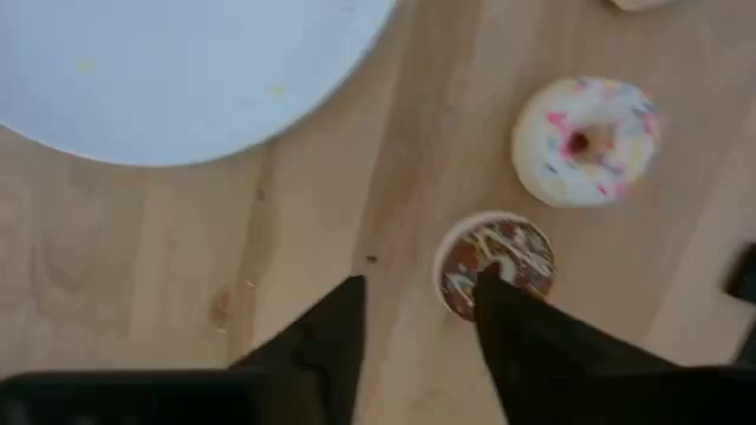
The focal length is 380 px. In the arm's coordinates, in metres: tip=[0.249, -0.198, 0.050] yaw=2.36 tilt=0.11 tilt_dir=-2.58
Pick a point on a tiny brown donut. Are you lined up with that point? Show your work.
Tiny brown donut: at (496, 259)
Spot straight below the gripper: (402, 228)
Error right in the picture ≈ 0.033 m
Error up in the picture ≈ -0.004 m
Picture right, in the arm's axes = (cos(yaw), sin(yaw)) = (cos(2.36), sin(2.36)) = (-0.710, 0.704)
Picture up, in the arm's axes = (-sin(yaw), cos(yaw)) = (-0.704, -0.710)
Move = error right * picture right + error up * picture up = 0.033 * (-0.710, 0.704) + (-0.004) * (-0.704, -0.710) = (-0.021, 0.026) m
Target = tip + move = (0.249, -0.198) + (-0.021, 0.026) = (0.228, -0.172) m
Length of the move = sqrt((-0.021)^2 + 0.026^2) = 0.033 m
Lined up (within 0.02 m)? 0.033 >= 0.02, so no
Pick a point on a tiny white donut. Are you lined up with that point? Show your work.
Tiny white donut: at (587, 139)
Spot straight below the gripper: (402, 228)
Error right in the picture ≈ 0.067 m
Error up in the picture ≈ 0.039 m
Picture right, in the arm's axes = (cos(yaw), sin(yaw)) = (cos(2.36), sin(2.36)) = (-0.710, 0.704)
Picture up, in the arm's axes = (-sin(yaw), cos(yaw)) = (-0.704, -0.710)
Move = error right * picture right + error up * picture up = 0.067 * (-0.710, 0.704) + 0.039 * (-0.704, -0.710) = (-0.075, 0.019) m
Target = tip + move = (0.249, -0.198) + (-0.075, 0.019) = (0.174, -0.179) m
Length of the move = sqrt((-0.075)^2 + 0.019^2) = 0.077 m
Lined up (within 0.02 m)? 0.077 >= 0.02, so no
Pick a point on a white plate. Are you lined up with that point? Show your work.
White plate: at (177, 59)
Spot straight below the gripper: (402, 228)
Error right in the picture ≈ -0.087 m
Error up in the picture ≈ 0.069 m
Picture right, in the arm's axes = (cos(yaw), sin(yaw)) = (cos(2.36), sin(2.36)) = (-0.710, 0.704)
Picture up, in the arm's axes = (-sin(yaw), cos(yaw)) = (-0.704, -0.710)
Move = error right * picture right + error up * picture up = -0.087 * (-0.710, 0.704) + 0.069 * (-0.704, -0.710) = (0.013, -0.110) m
Target = tip + move = (0.249, -0.198) + (0.013, -0.110) = (0.262, -0.308) m
Length of the move = sqrt(0.013^2 + (-0.110)^2) = 0.111 m
Lined up (within 0.02 m)? 0.111 >= 0.02, so no
